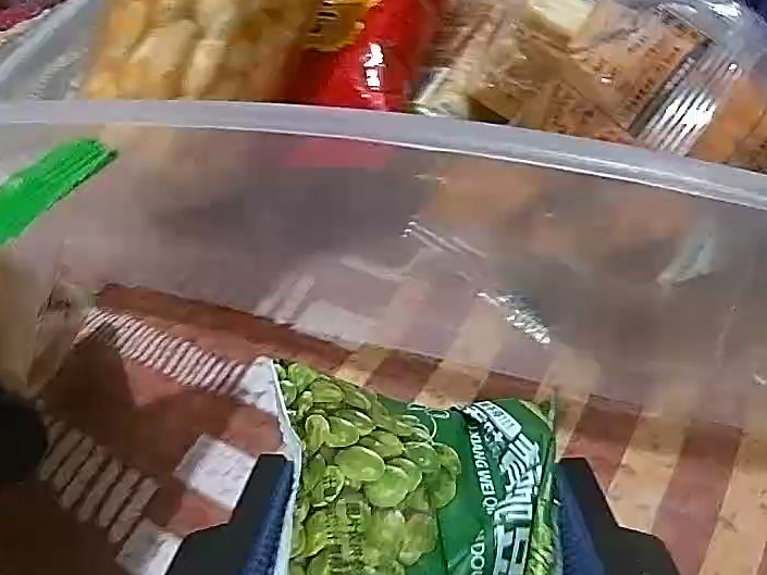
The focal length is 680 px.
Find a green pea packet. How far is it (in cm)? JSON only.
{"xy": [421, 503], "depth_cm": 10.5}
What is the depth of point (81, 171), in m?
0.099
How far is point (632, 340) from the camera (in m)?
0.122
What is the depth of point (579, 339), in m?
0.128
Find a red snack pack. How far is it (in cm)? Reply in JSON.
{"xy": [372, 32], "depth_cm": 16.1}
